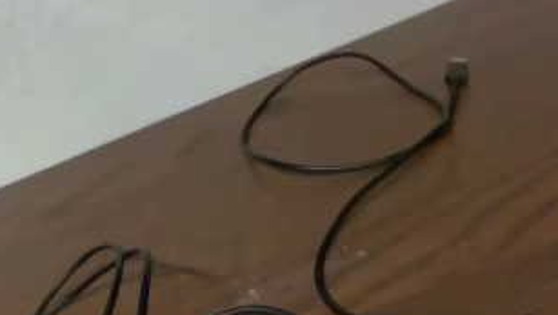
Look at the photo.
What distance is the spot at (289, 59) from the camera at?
62.3 centimetres
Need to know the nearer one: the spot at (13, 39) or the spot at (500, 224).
the spot at (500, 224)
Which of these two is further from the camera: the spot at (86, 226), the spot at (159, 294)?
the spot at (86, 226)
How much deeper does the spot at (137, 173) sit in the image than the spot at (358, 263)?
17.8 centimetres
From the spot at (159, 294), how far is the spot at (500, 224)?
20.9 centimetres
